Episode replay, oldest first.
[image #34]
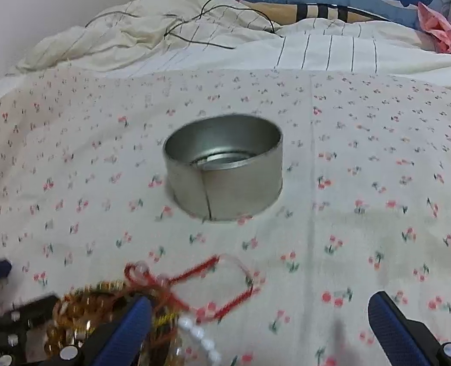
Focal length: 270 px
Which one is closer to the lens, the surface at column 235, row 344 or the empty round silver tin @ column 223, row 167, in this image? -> That's the surface at column 235, row 344.
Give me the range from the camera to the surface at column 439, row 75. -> Approximately 432 mm.
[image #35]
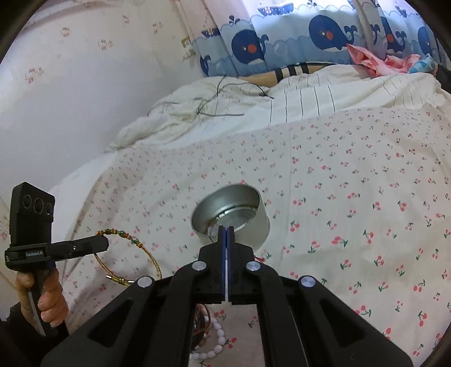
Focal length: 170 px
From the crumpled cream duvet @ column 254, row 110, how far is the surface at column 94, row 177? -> About 595 mm apart.
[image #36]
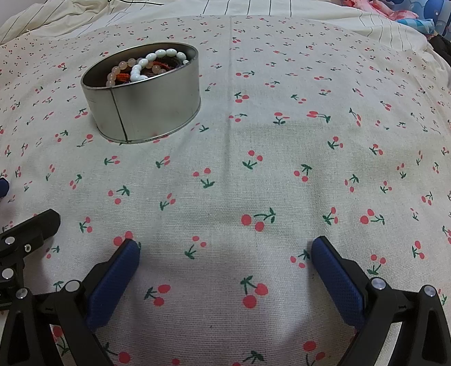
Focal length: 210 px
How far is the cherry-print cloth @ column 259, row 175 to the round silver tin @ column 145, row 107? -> Roughly 86 mm.
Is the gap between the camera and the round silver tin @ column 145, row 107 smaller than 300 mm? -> Yes
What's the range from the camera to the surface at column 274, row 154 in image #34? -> Estimated at 192 mm.
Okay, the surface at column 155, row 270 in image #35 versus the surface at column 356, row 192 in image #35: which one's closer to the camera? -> The closer one is the surface at column 356, row 192 in image #35.
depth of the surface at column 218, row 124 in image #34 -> It's 257 mm away.
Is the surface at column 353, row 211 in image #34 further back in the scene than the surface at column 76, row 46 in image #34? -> No
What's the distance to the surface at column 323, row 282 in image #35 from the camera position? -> Its depth is about 135 mm.
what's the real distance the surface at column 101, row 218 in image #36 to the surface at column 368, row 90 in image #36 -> Roughly 271 mm.
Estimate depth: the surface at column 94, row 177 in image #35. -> I'd estimate 439 mm.
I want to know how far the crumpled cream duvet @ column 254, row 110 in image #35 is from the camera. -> It's about 574 mm away.
